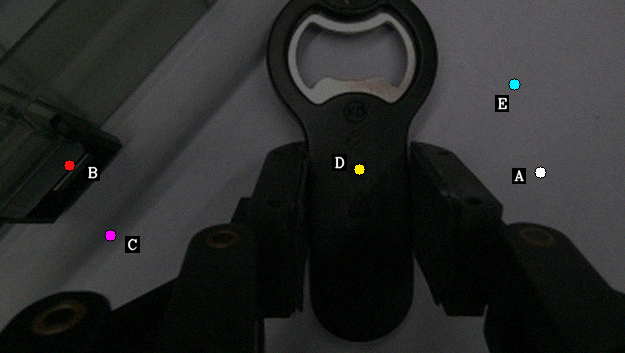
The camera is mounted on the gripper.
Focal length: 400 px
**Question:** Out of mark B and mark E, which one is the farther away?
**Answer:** Mark E

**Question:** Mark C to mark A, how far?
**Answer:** 0.119 m

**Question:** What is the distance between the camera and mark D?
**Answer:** 0.090 m

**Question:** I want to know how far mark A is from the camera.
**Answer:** 0.110 m

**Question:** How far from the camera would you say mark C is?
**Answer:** 0.108 m

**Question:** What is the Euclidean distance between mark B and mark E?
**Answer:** 0.117 m

